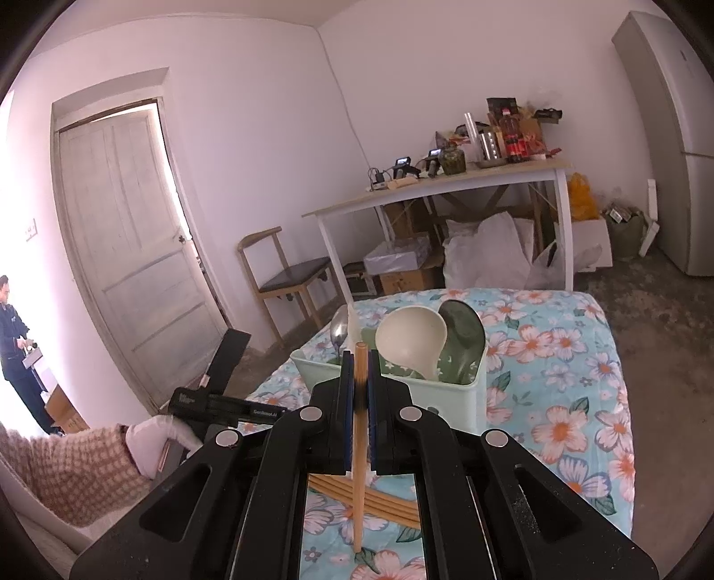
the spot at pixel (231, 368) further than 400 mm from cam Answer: no
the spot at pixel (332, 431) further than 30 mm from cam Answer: yes
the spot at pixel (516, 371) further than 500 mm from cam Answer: no
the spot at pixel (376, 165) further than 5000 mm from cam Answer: no
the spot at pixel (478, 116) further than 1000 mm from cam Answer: yes
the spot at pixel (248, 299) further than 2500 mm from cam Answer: no
